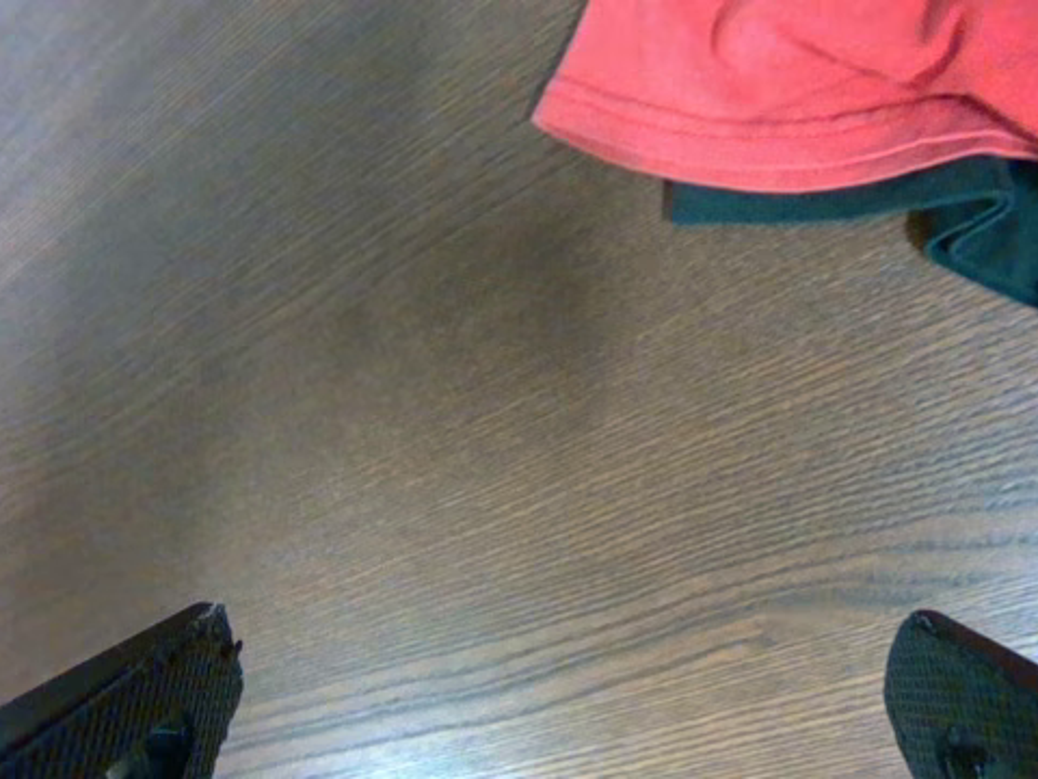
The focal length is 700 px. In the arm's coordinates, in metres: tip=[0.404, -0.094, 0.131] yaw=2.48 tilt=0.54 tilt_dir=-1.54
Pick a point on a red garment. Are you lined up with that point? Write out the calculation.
Red garment: pixel (764, 96)
Where the gripper would land: (720, 489)
Error right in the picture ≈ 0.014 m
Error up in the picture ≈ 0.121 m
Picture right, in the arm's axes = (cos(yaw), sin(yaw)) = (cos(2.48), sin(2.48)) = (-0.789, 0.614)
Picture up, in the arm's axes = (-sin(yaw), cos(yaw)) = (-0.614, -0.789)
Move = error right × picture right + error up × picture up = 0.014 × (-0.789, 0.614) + 0.121 × (-0.614, -0.789) = (-0.085, -0.087) m
New position = tip + move = (0.404, -0.094) + (-0.085, -0.087) = (0.319, -0.181) m
Distance to move = √((-0.085)² + (-0.087)²) = 0.122 m
Lined up (within 0.02 m)? 0.122 ≥ 0.02, so no
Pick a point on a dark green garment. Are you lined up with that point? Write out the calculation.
Dark green garment: pixel (1023, 236)
Where the gripper would land: (720, 489)
Error right in the picture ≈ 0.082 m
Error up in the picture ≈ 0.075 m
Picture right, in the arm's axes = (cos(yaw), sin(yaw)) = (cos(2.48), sin(2.48)) = (-0.789, 0.614)
Picture up, in the arm's axes = (-sin(yaw), cos(yaw)) = (-0.614, -0.789)
Move = error right × picture right + error up × picture up = 0.082 × (-0.789, 0.614) + 0.075 × (-0.614, -0.789) = (-0.111, -0.009) m
New position = tip + move = (0.404, -0.094) + (-0.111, -0.009) = (0.293, -0.103) m
Distance to move = √((-0.111)² + (-0.009)²) = 0.111 m
Lined up (within 0.02 m)? 0.111 ≥ 0.02, so no
